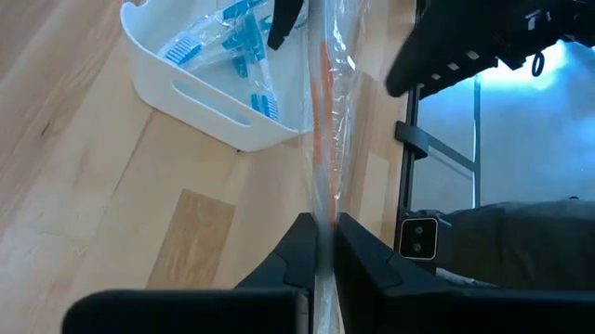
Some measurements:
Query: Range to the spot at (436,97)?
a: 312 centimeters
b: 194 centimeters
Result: b
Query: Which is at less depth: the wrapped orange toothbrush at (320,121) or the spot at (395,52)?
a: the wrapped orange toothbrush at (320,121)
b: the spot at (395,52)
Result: a
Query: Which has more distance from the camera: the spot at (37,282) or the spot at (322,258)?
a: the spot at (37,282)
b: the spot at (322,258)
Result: a
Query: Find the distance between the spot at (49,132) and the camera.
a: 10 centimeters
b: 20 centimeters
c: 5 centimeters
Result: b
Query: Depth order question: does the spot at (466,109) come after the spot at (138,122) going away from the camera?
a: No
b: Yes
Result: b
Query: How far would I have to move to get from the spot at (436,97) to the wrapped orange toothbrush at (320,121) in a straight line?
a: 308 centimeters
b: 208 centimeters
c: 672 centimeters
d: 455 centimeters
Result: b
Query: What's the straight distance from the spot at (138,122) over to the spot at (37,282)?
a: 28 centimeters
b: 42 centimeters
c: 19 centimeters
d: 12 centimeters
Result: d
